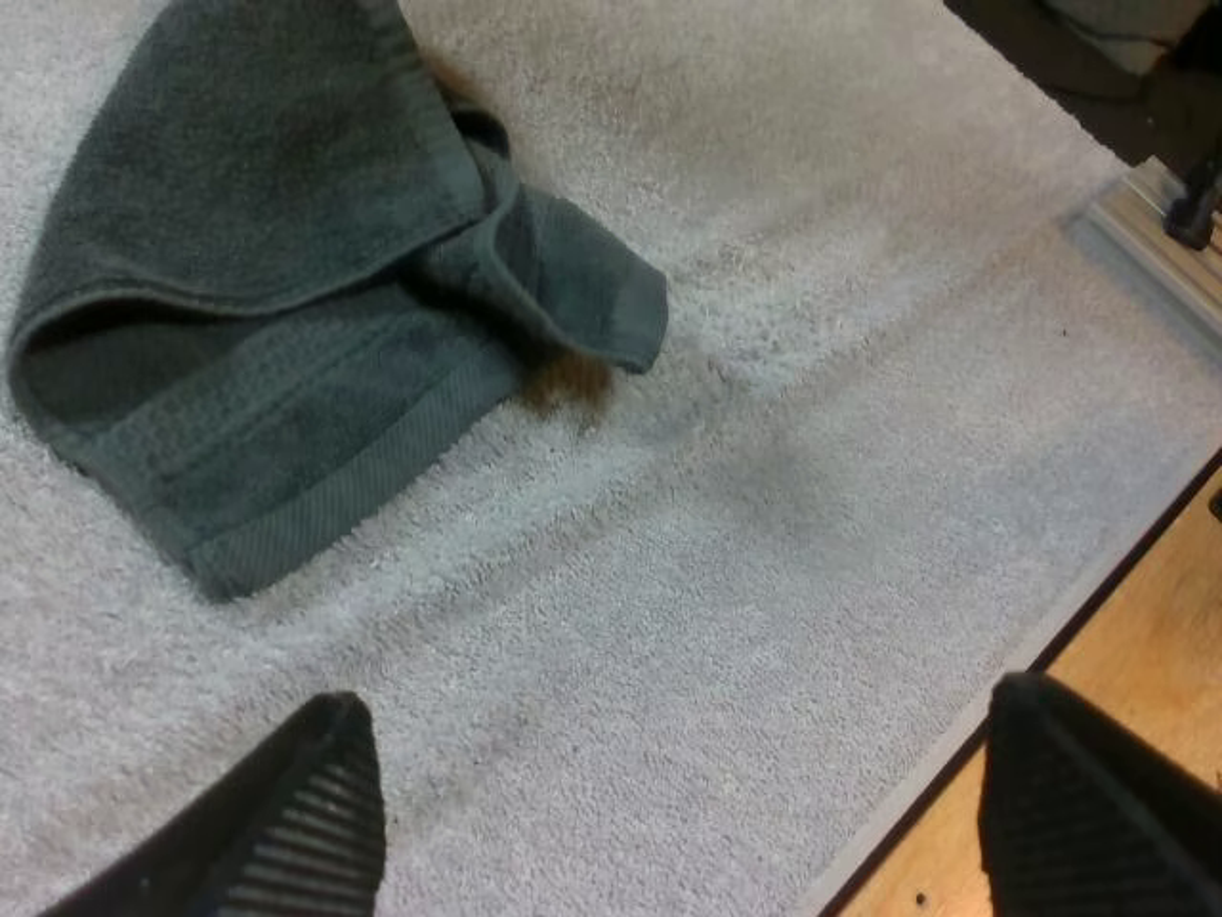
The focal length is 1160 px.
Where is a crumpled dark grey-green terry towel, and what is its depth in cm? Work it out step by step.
Pixel: (251, 285)
Edge pixels: (103, 103), (444, 451)
Size in pixels = √((444 - 103)² + (451 - 103)²) = 487 px
Real size ≈ 15.8 cm
Distance = focal length × real size / size in pixels = 1160 × 15.8 / 487 = 37.6 cm
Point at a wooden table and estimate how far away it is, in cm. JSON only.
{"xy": [1148, 671], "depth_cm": 44.3}
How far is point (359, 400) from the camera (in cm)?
38.4
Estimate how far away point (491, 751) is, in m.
0.340
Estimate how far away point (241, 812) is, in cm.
8.0
